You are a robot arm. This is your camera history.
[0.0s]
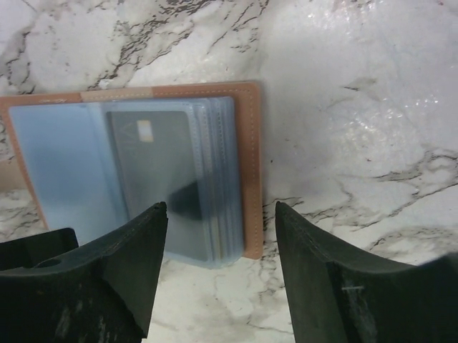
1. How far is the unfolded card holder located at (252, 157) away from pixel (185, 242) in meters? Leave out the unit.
0.062
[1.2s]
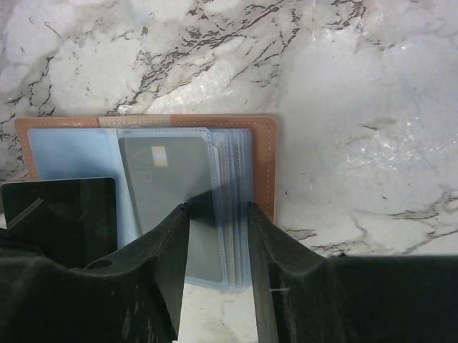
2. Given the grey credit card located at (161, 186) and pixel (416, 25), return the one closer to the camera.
pixel (416, 25)
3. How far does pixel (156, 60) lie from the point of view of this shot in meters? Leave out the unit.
0.146
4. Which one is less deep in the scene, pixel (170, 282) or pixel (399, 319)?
pixel (399, 319)
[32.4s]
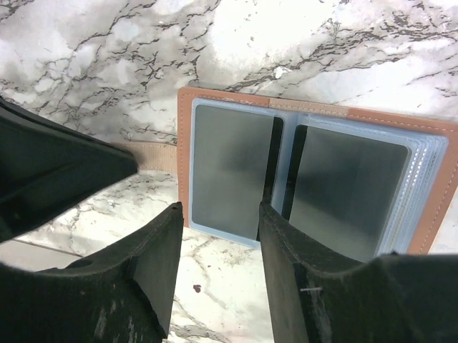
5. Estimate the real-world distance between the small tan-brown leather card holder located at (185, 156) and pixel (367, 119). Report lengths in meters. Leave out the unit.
0.115
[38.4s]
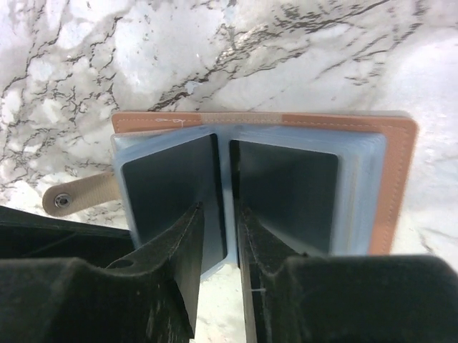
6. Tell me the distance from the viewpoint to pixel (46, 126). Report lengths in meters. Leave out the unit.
0.197
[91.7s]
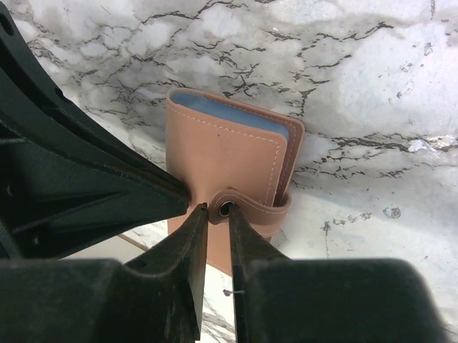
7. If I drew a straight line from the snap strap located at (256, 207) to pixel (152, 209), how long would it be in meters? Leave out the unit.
0.055
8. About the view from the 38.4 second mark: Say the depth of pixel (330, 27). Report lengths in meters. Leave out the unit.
0.117
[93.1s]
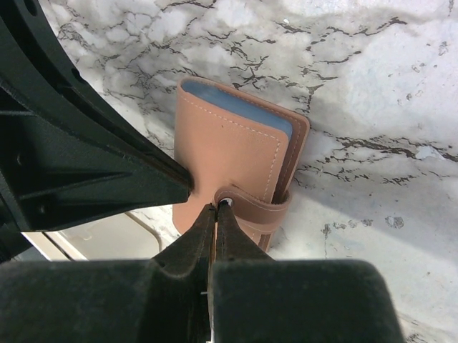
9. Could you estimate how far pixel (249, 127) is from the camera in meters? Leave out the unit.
0.124
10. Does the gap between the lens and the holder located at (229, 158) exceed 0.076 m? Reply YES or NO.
YES
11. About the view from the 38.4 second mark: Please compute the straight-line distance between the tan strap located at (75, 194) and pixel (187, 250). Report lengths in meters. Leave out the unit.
0.114
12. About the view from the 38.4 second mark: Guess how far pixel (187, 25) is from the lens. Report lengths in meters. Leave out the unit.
0.136
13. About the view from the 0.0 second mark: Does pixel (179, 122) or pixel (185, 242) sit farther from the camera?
pixel (185, 242)
